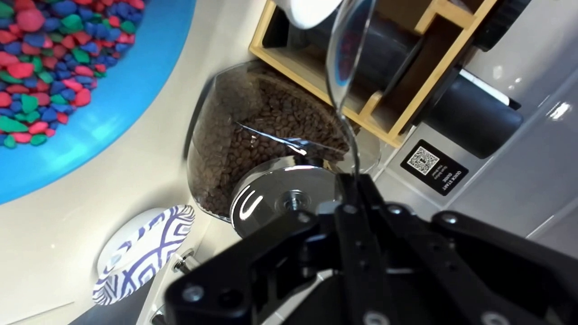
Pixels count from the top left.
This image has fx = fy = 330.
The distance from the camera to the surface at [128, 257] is 43.6 centimetres.
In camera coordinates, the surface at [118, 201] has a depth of 35.3 centimetres.
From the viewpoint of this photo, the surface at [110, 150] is 29.2 centimetres away.
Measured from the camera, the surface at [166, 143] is 36.1 centimetres away.
